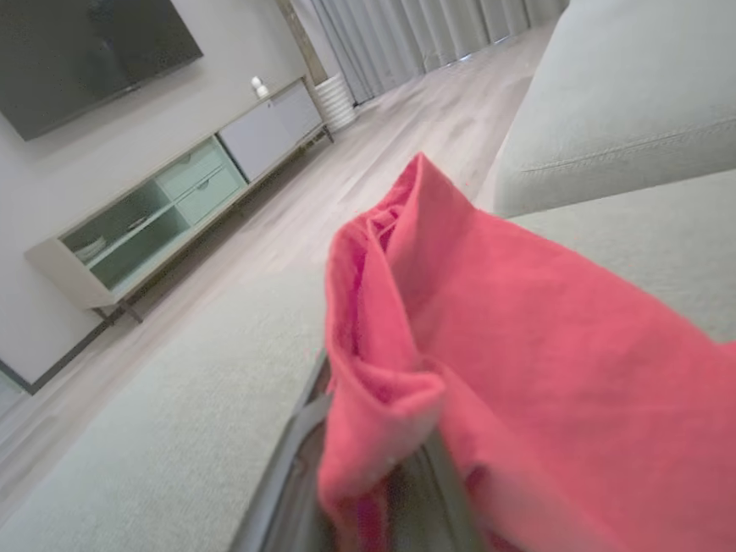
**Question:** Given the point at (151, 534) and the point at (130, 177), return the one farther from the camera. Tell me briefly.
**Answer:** I'd go with the point at (130, 177).

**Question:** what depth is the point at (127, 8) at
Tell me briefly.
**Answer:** Approximately 2.27m.

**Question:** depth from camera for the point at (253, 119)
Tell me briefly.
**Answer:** Approximately 2.55m.

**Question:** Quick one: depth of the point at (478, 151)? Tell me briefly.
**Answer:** Roughly 1.62m from the viewpoint.

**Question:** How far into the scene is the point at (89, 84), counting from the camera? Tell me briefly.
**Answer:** The depth is 2.06m.

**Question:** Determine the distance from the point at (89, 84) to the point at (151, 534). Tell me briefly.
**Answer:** Around 2.45m, point to point.

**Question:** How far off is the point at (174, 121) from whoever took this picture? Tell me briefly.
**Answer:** Roughly 2.50m.

